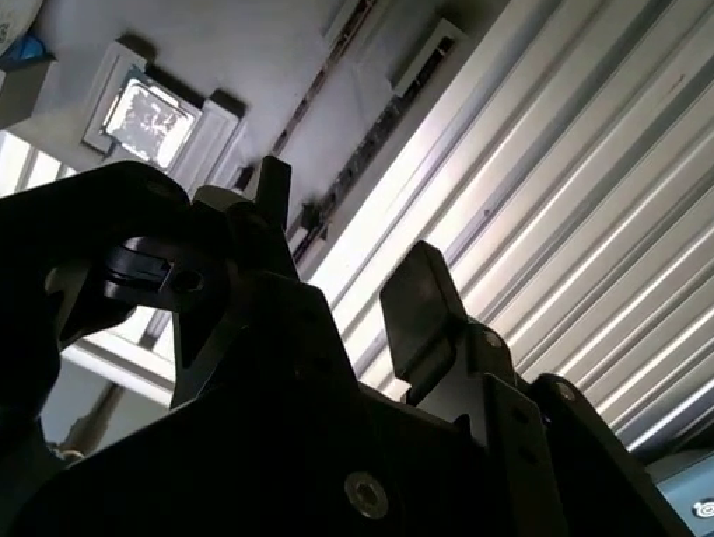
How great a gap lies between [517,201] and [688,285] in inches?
4.37

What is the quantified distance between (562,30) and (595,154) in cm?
6.3

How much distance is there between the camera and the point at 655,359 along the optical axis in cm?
33.6

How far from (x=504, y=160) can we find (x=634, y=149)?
62mm

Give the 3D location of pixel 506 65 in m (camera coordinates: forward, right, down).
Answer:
(0.252, 0.068, -0.093)

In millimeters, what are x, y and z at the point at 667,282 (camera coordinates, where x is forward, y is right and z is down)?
(309, 168, 7)

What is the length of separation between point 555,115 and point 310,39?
0.396ft

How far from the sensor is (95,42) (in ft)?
0.79

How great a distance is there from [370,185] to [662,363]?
0.682ft

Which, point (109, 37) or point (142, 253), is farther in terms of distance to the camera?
point (109, 37)

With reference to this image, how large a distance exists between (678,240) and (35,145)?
1.095 feet

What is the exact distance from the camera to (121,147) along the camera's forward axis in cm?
26.2

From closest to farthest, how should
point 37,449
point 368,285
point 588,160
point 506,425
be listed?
point 37,449 < point 506,425 < point 588,160 < point 368,285

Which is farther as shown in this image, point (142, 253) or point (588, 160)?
point (588, 160)

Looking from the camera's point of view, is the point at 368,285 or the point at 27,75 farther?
the point at 368,285

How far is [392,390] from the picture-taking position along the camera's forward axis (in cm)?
35.1

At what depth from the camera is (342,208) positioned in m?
0.28

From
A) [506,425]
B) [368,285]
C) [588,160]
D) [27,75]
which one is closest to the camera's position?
[506,425]

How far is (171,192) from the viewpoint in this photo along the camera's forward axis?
0.11 metres

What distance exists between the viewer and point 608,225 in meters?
0.29

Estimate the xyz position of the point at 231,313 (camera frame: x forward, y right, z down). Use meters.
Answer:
(0.096, -0.022, 0.008)

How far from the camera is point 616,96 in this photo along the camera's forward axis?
25.9 cm

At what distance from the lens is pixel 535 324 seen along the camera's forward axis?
32.4cm
